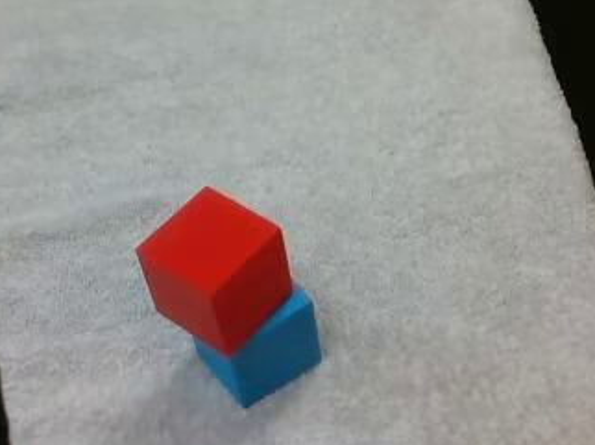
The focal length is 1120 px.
- Tell me the distance between the red cube located at (215, 263) and the blue cube located at (281, 351). Roughly is fine.
- About 53 millimeters.
- I need the width of the red cube located at (215, 263). Roughly is fine.
- Somewhere near 51 millimeters.
- The red cube located at (215, 263) is how far from the camera? Roughly is fine.
- 398 millimeters or so.
